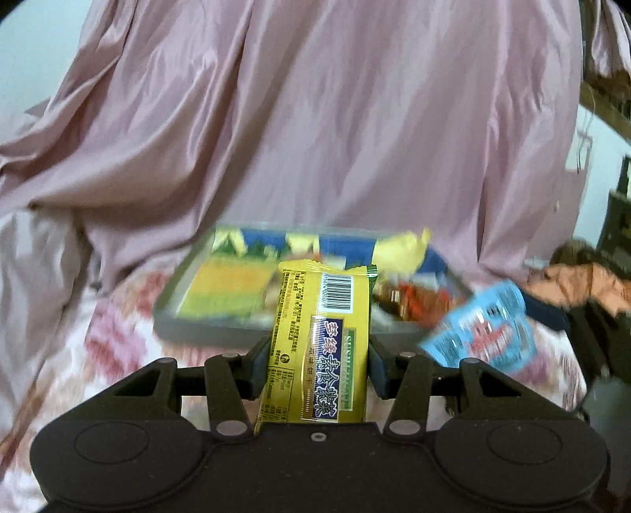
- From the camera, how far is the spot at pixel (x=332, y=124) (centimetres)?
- 47.7 cm.
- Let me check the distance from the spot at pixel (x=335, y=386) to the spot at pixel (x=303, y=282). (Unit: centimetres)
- 5.4 cm.
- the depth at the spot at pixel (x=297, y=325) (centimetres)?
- 13.3 cm.
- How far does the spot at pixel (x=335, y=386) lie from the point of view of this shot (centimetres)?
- 11.9 cm.
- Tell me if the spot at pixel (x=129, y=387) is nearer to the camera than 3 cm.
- No.
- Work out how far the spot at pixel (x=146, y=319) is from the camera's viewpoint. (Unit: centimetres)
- 28.1 cm.
